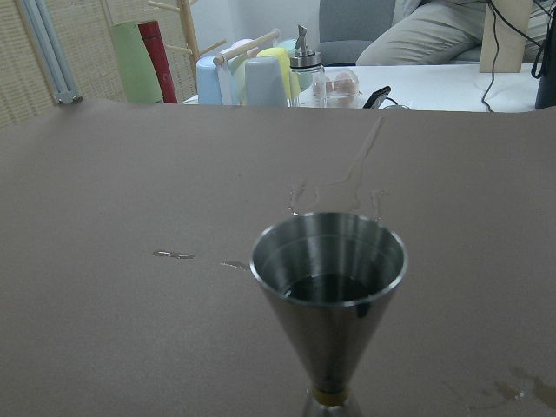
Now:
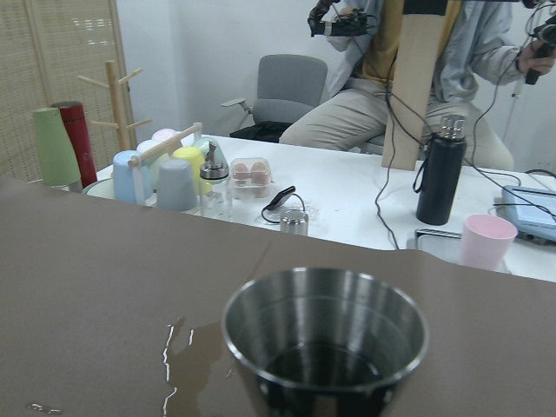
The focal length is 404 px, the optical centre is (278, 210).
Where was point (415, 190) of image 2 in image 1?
[535, 76]
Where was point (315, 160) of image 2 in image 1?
[401, 74]
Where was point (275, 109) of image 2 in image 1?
[341, 51]
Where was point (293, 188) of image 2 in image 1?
[388, 88]
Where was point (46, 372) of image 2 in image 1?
[165, 229]
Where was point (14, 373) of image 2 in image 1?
[132, 232]
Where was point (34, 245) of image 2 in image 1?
[130, 142]
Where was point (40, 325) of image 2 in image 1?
[150, 196]
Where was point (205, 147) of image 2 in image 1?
[290, 46]
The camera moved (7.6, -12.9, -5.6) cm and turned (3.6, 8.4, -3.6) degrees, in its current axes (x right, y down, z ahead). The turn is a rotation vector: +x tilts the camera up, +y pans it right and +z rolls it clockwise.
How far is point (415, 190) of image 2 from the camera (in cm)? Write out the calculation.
In image 1: (535, 76)
Lens distortion: small
Corrected for the turn = (535, 76) rotated by (-3.6, -8.4, 3.6) degrees = (461, 126)
Disparity in y = 126 - 190 = -64 px
Pixels from centre = 126 - 210 = -84 px
Depth = (focal length * move down - pixels from centre * move ahead) / disparity = (404 * (-12.9) - (-84) * (-5.6)) / (-64) = (-5211.6 - 470.4) / (-64) = -5682 / (-64) = 88.8 cm
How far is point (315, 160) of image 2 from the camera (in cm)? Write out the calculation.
In image 1: (401, 74)
Lens distortion: small
Corrected for the turn = (401, 74) rotated by (-3.6, -8.4, 3.6) degrees = (344, 111)
Disparity in y = 111 - 160 = -49 px
Pixels from centre = 111 - 210 = -99 px
Depth = (focal length * move down - pixels from centre * move ahead) / disparity = (404 * (-12.9) - (-99) * (-5.6)) / (-49) = (-5211.6 - 554.4) / (-49) = -5766 / (-49) = 117.7 cm
